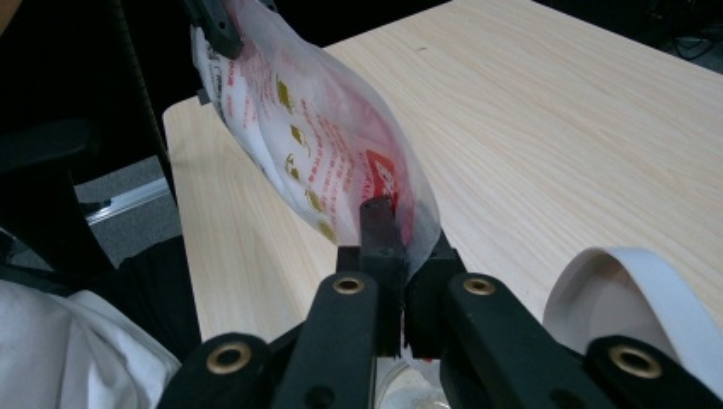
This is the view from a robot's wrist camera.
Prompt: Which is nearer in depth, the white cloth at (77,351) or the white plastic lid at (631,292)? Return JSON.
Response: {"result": "white plastic lid"}

